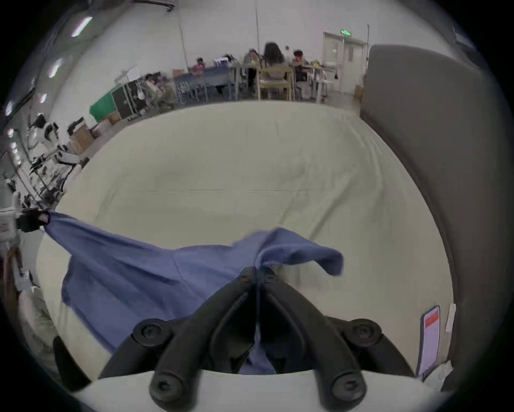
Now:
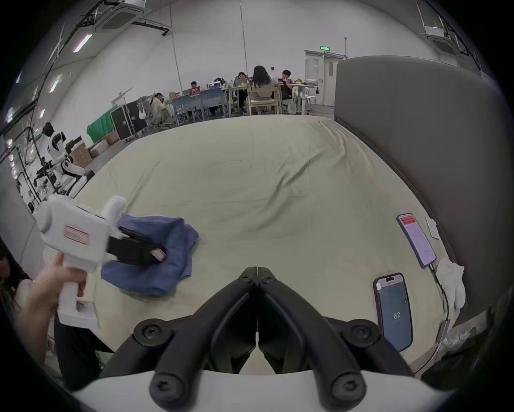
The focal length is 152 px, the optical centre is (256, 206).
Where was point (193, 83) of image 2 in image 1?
[200, 59]
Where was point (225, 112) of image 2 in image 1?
[232, 91]
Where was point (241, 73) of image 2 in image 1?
[252, 51]
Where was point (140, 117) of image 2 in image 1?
[140, 97]
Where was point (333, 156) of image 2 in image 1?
[364, 192]
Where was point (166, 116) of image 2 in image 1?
[168, 95]
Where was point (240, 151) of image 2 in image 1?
[222, 169]
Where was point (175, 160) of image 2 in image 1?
[142, 175]
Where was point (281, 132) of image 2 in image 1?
[290, 133]
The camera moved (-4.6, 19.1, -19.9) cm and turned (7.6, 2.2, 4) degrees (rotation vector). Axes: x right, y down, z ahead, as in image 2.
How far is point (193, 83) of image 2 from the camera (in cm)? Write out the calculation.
Same point in image 1: (200, 59)
Lens distortion: too large to triangulate
Depth ≈ 371.4 cm
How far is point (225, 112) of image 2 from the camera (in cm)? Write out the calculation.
Same point in image 1: (232, 91)
Lens distortion: too large to triangulate
Depth ≈ 290.7 cm
